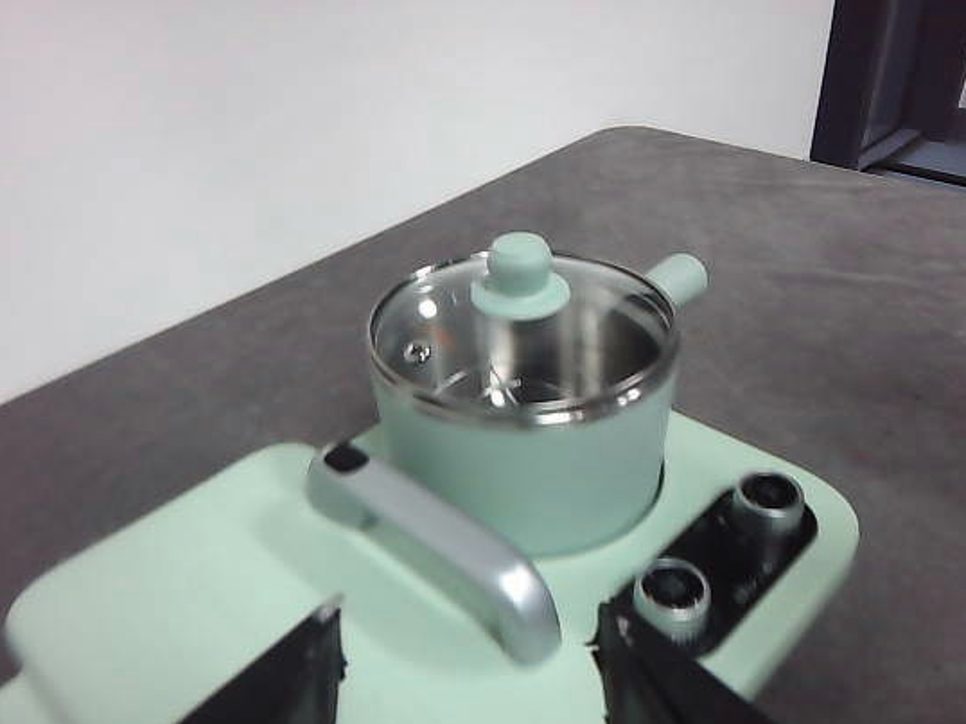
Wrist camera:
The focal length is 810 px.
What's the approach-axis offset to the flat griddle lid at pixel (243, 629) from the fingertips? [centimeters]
~18.5 centimeters
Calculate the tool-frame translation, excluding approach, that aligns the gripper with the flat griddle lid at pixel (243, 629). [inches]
left: 3.8 inches and down: 4.9 inches
